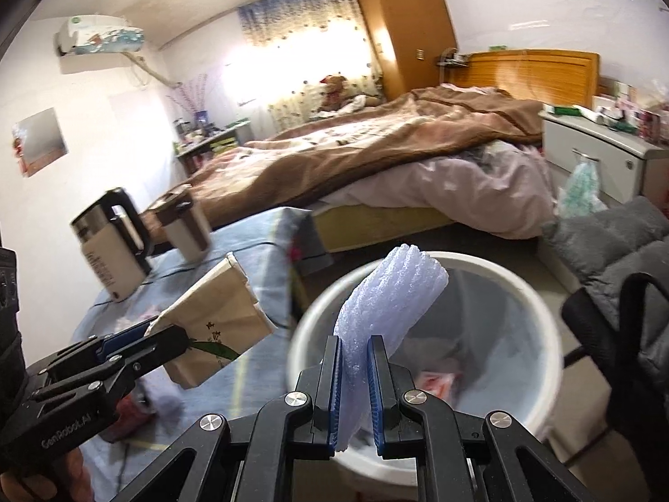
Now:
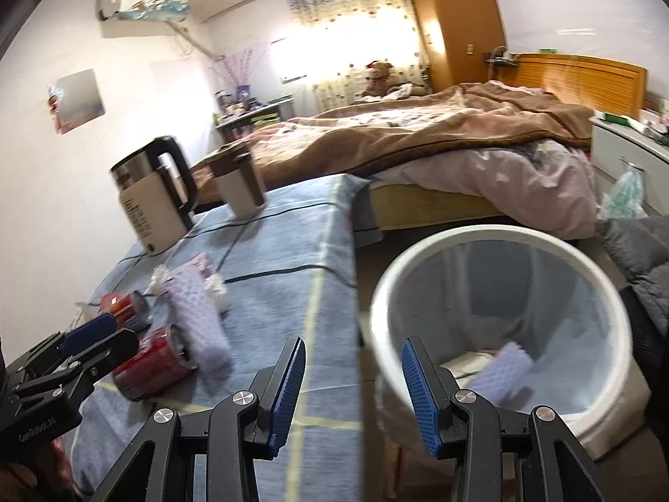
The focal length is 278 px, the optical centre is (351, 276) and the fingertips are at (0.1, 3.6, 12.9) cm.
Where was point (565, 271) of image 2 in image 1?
[495, 293]
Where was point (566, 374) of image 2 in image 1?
[502, 394]
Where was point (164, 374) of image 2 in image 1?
[130, 419]
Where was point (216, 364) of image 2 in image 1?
[170, 408]
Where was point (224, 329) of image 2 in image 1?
[176, 376]
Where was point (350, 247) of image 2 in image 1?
[286, 285]
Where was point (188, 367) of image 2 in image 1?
[148, 413]
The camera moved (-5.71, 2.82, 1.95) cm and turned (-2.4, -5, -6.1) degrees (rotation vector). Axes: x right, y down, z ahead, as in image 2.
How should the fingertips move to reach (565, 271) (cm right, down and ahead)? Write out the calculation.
Same point in image 1: (495, 293)
Lens distortion: too large to triangulate
Depth: about 23.5 cm
Right of the camera: about 23.2 cm
Down from the camera: about -0.5 cm
From the fingertips = (right, down, depth) - fingertips = (23.2, -0.5, 23.5) - (0.1, 3.6, 12.9) = (23.1, -4.1, 10.6) cm
Is that point where the fingertips would close? no
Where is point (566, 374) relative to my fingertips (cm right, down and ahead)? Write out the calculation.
Same point in image 1: (502, 394)
Lens distortion: too large to triangulate
Depth: about 20.4 cm
Right of the camera: about 21.6 cm
Down from the camera: about 9.8 cm
From the fingertips = (right, down, depth) - fingertips = (21.6, 9.8, 20.4) - (0.1, 3.6, 12.9) = (21.5, 6.2, 7.5) cm
Is that point where the fingertips would close? no
